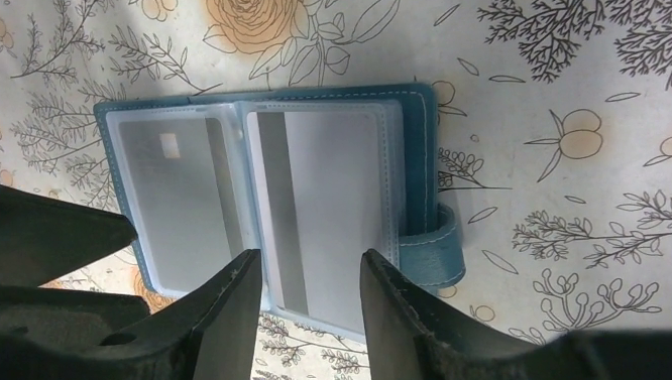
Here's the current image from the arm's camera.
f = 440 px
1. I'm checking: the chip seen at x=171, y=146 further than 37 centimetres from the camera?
no
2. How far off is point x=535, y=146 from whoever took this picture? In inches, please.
I'd say 5 inches.
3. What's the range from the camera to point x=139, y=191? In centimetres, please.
Maybe 20 centimetres.
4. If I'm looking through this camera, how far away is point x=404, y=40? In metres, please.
Estimated at 0.14 metres.
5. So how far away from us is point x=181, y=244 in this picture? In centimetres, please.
Looks like 20 centimetres.
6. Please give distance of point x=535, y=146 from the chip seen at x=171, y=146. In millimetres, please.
approx 139 millimetres
